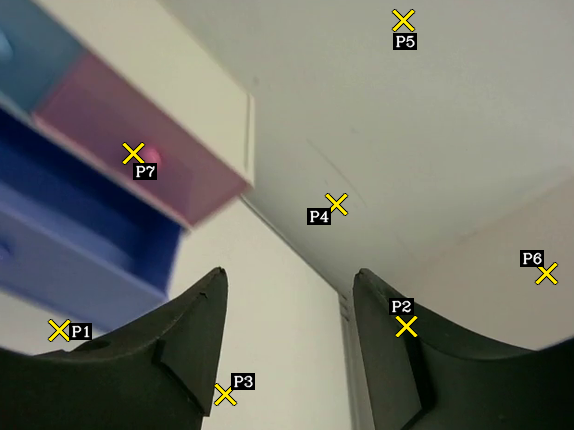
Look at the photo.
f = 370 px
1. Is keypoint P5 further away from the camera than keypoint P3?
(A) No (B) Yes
(B)
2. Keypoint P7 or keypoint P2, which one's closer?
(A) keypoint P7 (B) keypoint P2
(B)
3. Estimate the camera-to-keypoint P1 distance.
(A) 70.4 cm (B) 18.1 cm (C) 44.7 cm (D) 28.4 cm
(D)
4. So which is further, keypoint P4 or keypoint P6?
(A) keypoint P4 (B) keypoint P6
(A)
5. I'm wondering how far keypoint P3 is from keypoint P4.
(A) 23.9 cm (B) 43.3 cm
(B)
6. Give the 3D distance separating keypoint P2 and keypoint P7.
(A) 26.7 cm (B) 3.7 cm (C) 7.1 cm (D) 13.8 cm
(A)
